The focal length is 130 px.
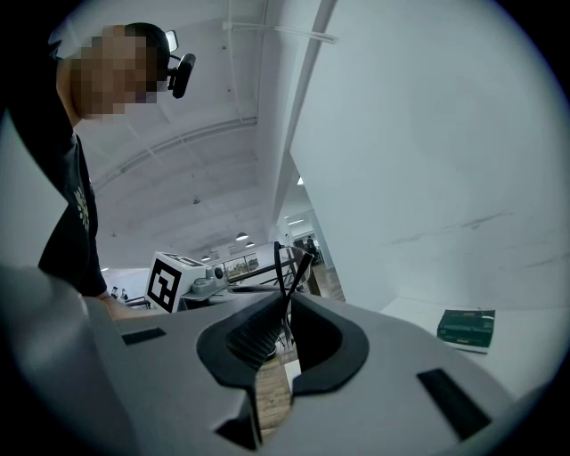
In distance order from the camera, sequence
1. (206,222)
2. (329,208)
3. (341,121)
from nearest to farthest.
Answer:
(341,121) → (329,208) → (206,222)

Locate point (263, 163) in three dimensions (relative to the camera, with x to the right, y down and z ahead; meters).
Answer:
(-0.479, -1.343, 2.661)

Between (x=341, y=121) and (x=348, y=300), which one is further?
(x=348, y=300)

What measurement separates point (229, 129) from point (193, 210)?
131.25 inches

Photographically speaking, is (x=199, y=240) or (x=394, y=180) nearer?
(x=394, y=180)

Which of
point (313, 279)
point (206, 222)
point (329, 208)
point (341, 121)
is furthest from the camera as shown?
point (206, 222)

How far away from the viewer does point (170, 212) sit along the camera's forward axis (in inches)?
144.87

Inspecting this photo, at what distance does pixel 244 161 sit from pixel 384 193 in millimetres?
3424

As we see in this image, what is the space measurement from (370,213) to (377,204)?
6.9 centimetres

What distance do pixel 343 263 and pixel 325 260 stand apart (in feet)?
12.630

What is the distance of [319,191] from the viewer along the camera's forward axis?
1032mm

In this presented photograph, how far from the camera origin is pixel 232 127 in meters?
1.966

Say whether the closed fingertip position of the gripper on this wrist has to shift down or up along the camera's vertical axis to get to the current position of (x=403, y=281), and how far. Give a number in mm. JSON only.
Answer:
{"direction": "down", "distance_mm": 203}

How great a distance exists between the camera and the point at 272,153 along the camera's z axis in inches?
71.64

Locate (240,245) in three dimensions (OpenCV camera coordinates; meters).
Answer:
(-1.872, 0.767, 5.407)

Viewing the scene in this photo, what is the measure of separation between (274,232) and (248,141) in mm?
3155

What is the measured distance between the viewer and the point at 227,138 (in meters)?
2.313

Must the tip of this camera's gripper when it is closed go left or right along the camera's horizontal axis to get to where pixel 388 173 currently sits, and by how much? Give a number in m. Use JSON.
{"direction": "right", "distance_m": 0.424}

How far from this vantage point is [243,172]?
11.701ft

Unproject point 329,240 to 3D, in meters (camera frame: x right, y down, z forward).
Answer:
(0.369, 0.119, 1.113)

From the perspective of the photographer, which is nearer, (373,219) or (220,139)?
(373,219)

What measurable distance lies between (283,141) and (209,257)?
5.615 metres

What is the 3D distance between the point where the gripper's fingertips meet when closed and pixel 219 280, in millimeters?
122

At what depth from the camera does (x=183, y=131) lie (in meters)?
1.616

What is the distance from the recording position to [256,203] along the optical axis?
4.935 meters

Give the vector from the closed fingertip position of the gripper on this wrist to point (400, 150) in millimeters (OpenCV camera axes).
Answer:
(424, -334, 254)

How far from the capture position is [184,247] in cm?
495.2
